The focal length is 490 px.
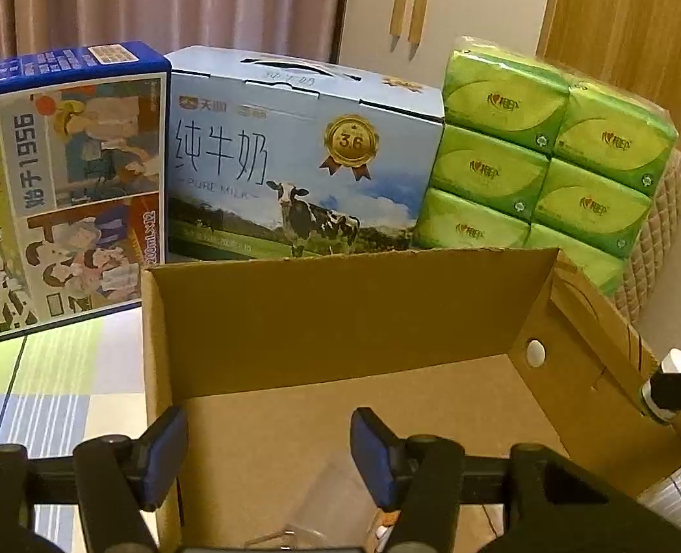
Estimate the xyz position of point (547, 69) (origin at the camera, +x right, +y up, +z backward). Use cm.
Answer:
(22.6, 21.9, -45.1)

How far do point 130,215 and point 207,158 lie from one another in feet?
0.321

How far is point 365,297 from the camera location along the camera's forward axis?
1.126 feet

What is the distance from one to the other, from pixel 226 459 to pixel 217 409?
0.044 metres

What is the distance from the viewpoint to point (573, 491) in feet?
0.255

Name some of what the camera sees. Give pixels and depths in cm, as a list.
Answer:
- green tissue pack [542, 159]: 47.9 cm
- open cardboard box [347, 309]: 34.4 cm
- light blue milk carton [297, 173]: 41.9 cm

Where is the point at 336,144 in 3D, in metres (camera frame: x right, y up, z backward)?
(-0.002, 0.111, -0.398)

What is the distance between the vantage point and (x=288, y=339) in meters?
0.344

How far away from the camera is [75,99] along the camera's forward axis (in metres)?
0.280

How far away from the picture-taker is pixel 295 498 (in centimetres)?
30.6

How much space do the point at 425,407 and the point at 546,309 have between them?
0.457ft

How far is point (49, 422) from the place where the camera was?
30.4 centimetres

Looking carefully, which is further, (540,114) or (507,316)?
(540,114)

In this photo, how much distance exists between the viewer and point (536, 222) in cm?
52.3

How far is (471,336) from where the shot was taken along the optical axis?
42.0 centimetres

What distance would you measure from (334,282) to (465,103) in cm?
28.0

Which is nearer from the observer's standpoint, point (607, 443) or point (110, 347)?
point (607, 443)

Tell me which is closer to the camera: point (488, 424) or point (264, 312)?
point (264, 312)
